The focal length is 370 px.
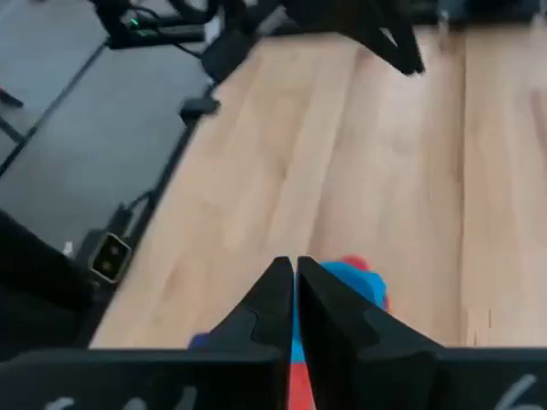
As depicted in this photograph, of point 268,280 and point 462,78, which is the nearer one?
point 268,280

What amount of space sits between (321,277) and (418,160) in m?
0.351

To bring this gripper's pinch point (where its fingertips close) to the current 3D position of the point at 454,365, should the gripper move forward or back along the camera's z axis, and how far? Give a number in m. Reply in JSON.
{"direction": "back", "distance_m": 0.073}

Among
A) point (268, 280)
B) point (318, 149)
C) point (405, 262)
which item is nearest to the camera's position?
point (268, 280)

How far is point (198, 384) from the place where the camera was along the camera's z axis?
0.117ft

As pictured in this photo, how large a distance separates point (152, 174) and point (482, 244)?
5.014 feet

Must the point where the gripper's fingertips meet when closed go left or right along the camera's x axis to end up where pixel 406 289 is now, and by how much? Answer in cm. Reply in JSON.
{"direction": "right", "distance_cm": 11.0}

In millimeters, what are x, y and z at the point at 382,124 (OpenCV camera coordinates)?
(128, -95, 444)

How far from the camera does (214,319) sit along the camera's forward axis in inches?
13.95

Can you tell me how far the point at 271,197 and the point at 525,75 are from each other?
32.6 cm

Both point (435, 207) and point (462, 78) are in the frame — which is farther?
point (462, 78)

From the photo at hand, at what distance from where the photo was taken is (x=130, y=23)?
26.08 inches

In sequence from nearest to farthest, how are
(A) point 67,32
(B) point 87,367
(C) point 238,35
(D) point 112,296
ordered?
(B) point 87,367 → (C) point 238,35 → (D) point 112,296 → (A) point 67,32

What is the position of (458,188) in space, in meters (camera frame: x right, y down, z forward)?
(0.184, -0.016, 0.374)

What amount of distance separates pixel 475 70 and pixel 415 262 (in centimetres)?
27.3

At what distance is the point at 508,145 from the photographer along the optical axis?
1.275ft

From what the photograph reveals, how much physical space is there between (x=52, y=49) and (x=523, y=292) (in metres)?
3.154

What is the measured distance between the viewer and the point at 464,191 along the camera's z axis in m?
0.370

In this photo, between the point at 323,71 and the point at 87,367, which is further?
the point at 323,71

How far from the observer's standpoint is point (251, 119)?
503 millimetres

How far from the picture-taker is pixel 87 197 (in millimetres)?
1708

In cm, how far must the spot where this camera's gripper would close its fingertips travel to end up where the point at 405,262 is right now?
26.3

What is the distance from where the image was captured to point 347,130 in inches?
17.79

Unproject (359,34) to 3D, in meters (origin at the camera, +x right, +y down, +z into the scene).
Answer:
(0.048, -0.096, 0.210)

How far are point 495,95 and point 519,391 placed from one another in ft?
1.560

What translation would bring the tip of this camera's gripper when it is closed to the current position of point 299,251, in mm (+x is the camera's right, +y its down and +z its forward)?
(19, 27, 266)

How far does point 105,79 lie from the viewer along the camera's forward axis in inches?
88.47
